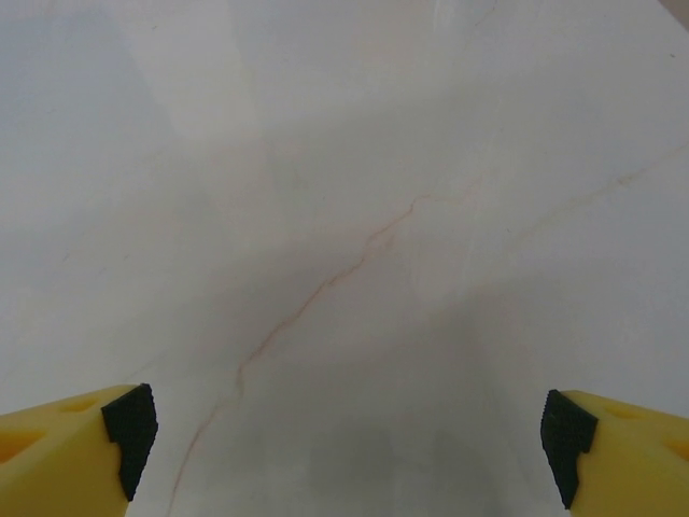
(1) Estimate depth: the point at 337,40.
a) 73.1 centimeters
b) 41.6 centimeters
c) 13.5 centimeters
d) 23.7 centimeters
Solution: d
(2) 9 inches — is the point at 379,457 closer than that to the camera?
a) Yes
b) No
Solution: a
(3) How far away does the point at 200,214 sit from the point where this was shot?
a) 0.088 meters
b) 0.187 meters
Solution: b
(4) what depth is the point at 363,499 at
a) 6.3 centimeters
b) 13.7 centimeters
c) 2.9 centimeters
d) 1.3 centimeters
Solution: b
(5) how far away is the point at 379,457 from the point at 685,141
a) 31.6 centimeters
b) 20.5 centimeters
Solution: b
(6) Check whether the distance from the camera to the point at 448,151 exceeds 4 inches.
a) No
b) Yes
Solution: b
